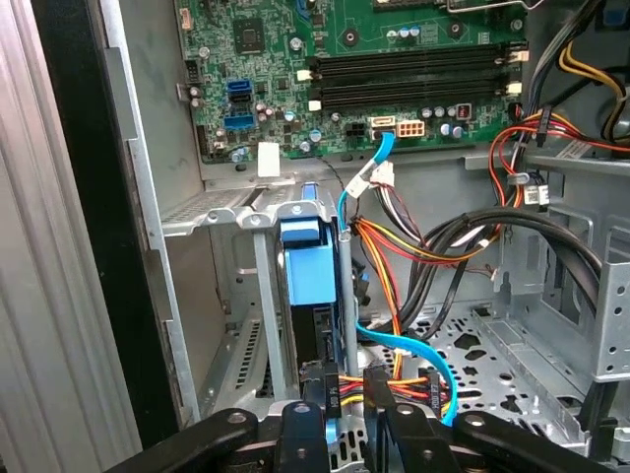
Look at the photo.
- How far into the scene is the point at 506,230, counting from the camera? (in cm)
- 27.6 cm
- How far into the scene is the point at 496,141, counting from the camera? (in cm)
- 28.4 cm
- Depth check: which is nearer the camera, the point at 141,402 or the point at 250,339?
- the point at 141,402
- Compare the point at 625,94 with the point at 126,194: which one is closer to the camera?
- the point at 126,194
